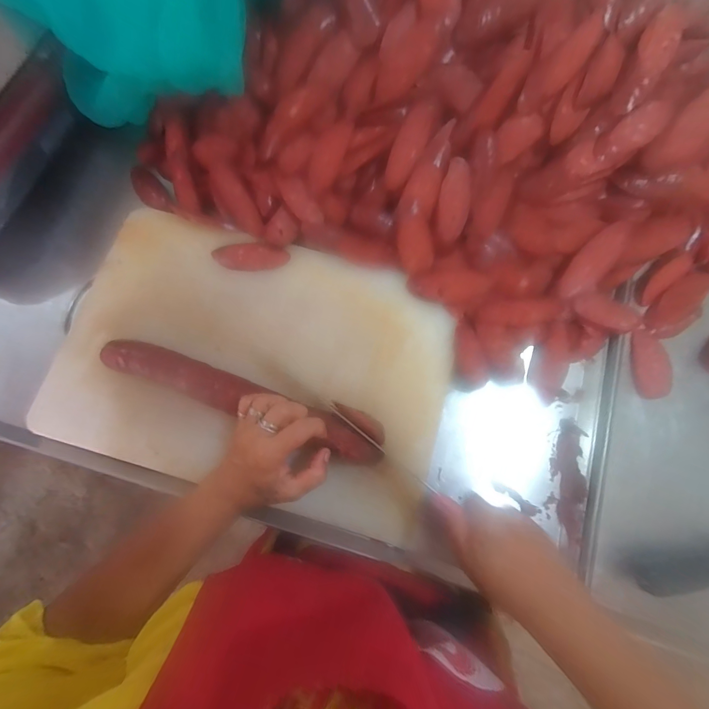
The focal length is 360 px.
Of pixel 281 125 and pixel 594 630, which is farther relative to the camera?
pixel 281 125

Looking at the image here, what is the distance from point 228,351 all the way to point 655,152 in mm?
497

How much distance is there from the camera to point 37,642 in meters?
0.267

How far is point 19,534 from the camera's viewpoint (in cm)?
115.1

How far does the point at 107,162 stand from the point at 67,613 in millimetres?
550

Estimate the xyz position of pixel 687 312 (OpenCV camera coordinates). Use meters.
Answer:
(0.403, -0.051, 0.441)

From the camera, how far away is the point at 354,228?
439 millimetres

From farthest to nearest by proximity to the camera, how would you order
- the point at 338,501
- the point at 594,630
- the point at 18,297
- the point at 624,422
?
the point at 18,297
the point at 624,422
the point at 338,501
the point at 594,630

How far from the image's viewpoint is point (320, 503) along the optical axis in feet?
1.279

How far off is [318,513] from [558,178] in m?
0.427

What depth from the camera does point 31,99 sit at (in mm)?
459

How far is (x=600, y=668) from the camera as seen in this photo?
0.807ft

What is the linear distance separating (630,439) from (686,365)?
0.113 m

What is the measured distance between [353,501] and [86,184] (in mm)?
561

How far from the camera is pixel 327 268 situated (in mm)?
443

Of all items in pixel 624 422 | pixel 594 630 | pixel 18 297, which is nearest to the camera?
pixel 594 630

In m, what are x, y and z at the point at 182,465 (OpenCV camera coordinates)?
(-0.191, 0.124, 0.404)

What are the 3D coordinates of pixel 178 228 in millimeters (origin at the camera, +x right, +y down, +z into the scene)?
(-221, -159, 458)

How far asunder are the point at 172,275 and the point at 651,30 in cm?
55.7

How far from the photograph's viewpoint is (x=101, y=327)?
0.432 m

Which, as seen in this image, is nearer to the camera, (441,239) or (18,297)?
(441,239)

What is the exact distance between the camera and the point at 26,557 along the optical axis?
3.868 ft

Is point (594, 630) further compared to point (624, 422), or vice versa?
point (624, 422)
